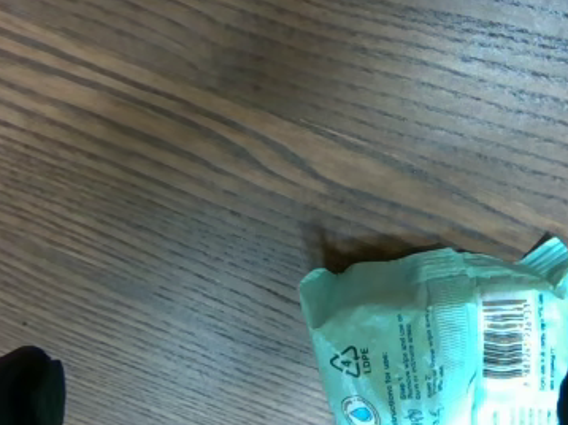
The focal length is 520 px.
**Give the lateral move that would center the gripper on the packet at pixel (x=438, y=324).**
0.041 m right.

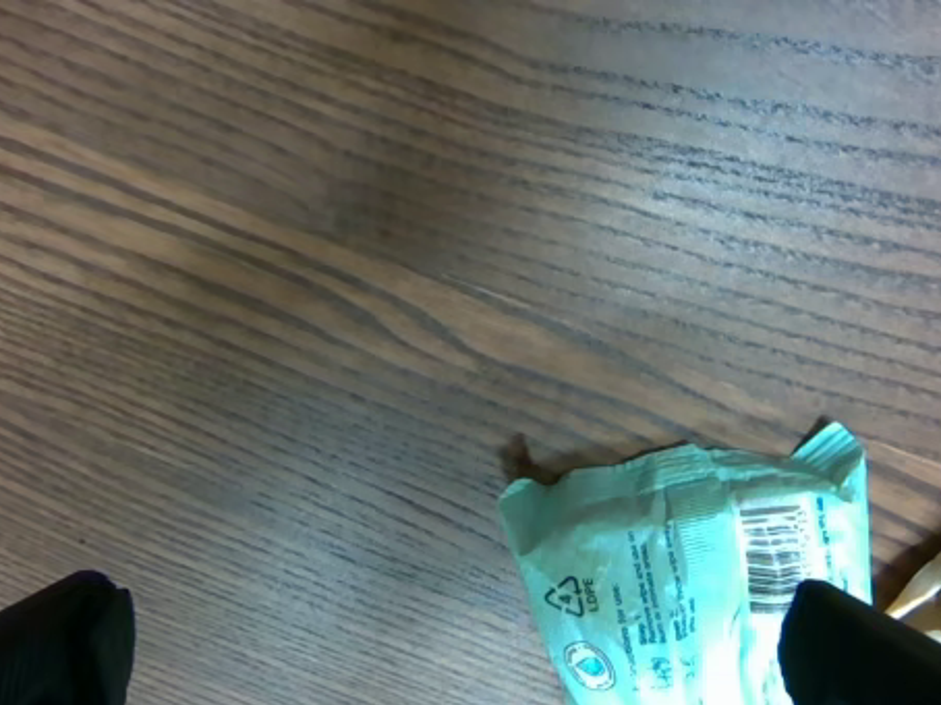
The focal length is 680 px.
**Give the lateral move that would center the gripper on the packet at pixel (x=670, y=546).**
0.052 m right.

